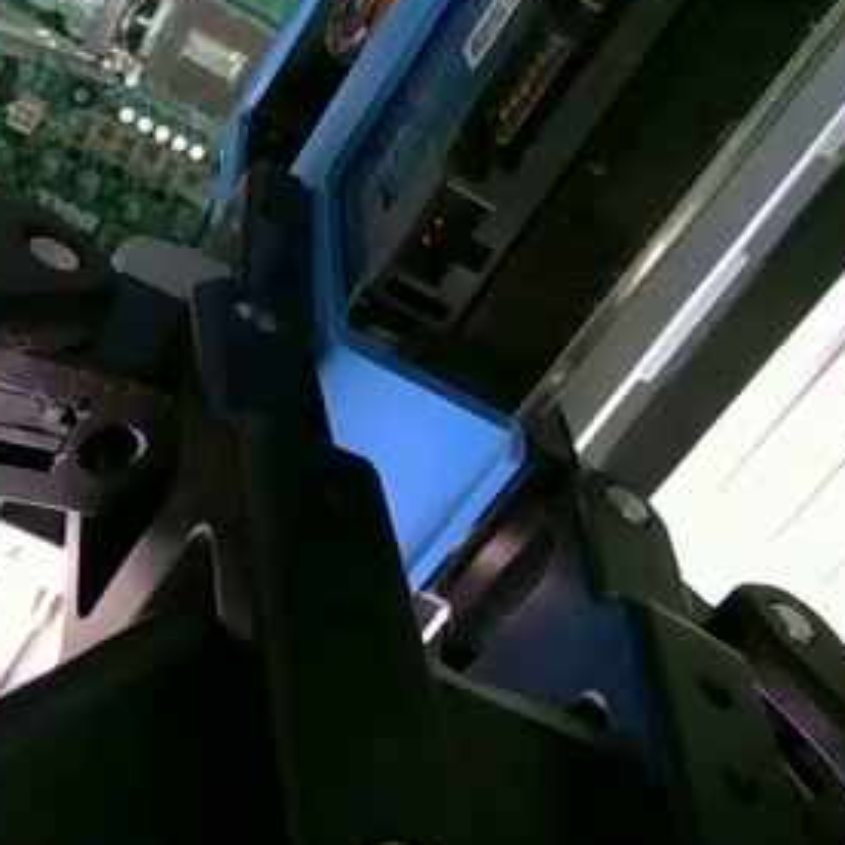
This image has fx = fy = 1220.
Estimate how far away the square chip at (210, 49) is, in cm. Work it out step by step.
Physical size ≈ 4.0 cm
Opposite edges: (184, 103), (231, 7)
Size in the image = √((231 − 184)² + (103 − 7)²) = 107 px
Depth = focal length × physical size ÷ size in the image = 1220 × 4.0 ÷ 107 = 45.6 cm
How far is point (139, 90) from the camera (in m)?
0.46
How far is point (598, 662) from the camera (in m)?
0.10
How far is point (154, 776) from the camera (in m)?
0.07
